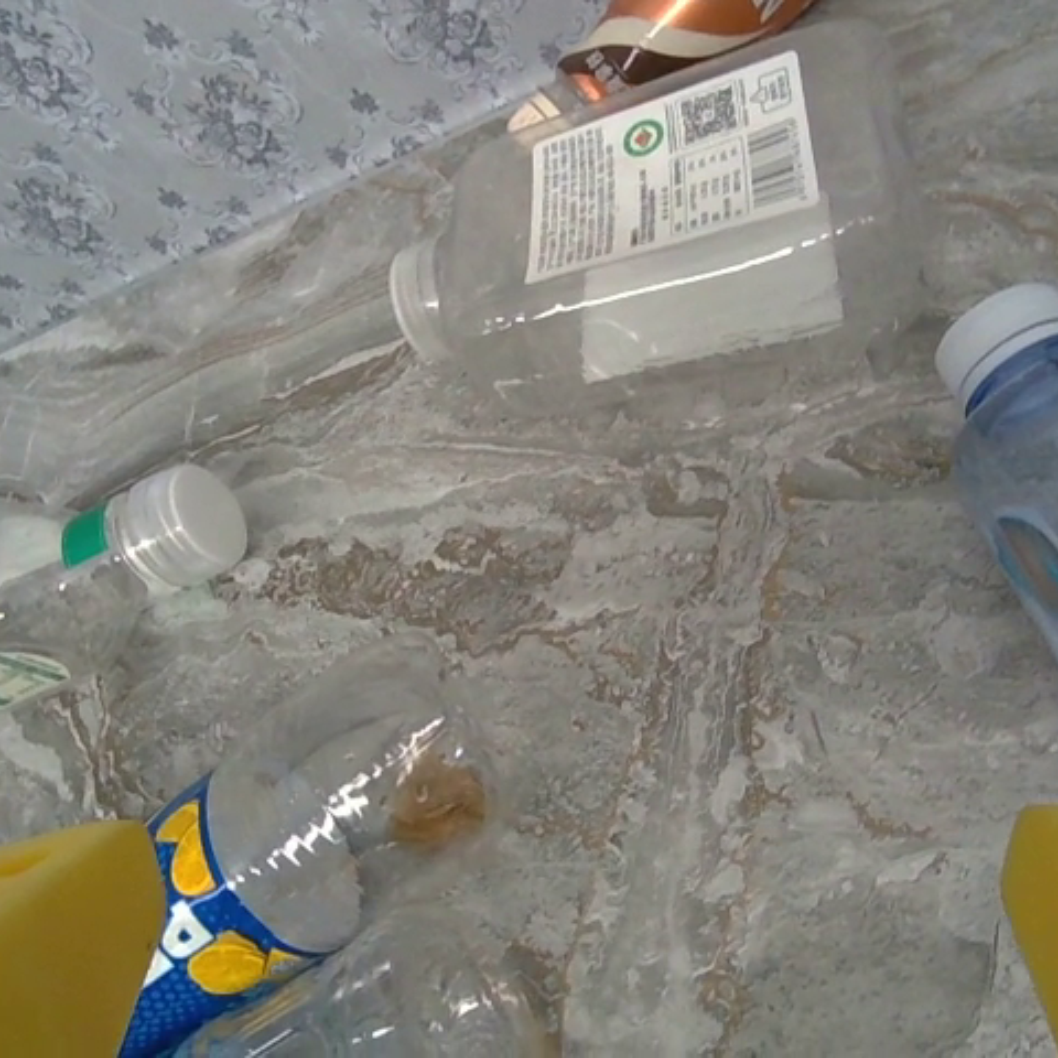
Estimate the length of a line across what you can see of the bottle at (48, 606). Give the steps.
Real span ≈ 7.2 cm
Edges: (4, 500), (78, 677)
Apparent span = √((78 - 4)² + (677 - 500)²) = 192 px
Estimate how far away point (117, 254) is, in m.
0.459
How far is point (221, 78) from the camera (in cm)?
38.3
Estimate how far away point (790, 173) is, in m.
0.229
